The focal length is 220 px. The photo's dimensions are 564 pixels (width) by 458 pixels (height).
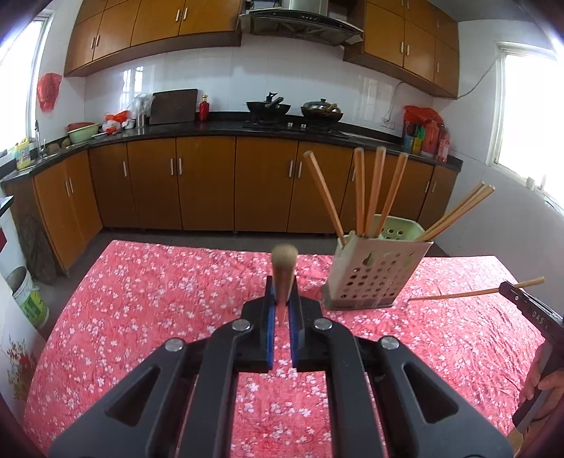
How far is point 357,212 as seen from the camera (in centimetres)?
21.7

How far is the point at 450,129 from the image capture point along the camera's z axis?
146.4 centimetres

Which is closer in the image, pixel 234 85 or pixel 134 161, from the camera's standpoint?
pixel 134 161

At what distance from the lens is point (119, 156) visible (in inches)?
42.96

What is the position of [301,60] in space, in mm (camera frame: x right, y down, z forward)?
(169, -1405, 1389)

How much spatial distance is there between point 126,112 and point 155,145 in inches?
31.86

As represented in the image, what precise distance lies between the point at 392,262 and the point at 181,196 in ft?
4.453

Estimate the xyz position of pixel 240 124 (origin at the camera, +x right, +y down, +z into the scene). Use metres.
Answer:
(-0.285, -0.734, 1.364)

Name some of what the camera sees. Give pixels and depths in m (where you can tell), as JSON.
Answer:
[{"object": "chopstick", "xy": [283, 271]}, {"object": "holder", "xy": [373, 269], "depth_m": 0.274}]

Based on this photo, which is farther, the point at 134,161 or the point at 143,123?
the point at 143,123

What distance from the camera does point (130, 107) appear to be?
133.2cm

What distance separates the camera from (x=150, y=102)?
4.347ft

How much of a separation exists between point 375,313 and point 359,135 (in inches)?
72.24

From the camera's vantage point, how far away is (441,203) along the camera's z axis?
159.6cm

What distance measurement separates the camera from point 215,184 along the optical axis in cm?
131.4

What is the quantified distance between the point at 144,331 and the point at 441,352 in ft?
1.493

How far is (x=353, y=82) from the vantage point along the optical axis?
1.513m

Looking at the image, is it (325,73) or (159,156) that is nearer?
(159,156)
